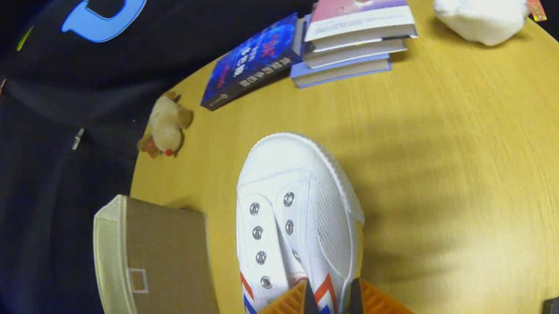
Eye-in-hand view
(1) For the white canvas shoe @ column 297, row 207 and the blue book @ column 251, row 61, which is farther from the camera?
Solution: the blue book
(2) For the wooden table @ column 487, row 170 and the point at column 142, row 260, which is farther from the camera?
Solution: the point at column 142, row 260
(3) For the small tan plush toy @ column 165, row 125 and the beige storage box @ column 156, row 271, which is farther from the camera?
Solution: the small tan plush toy
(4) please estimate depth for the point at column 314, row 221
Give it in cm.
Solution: approximately 12.8 centimeters
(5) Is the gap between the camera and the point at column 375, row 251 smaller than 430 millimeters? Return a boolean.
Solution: true
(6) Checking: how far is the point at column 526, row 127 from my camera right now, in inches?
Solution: approximately 7.3 inches
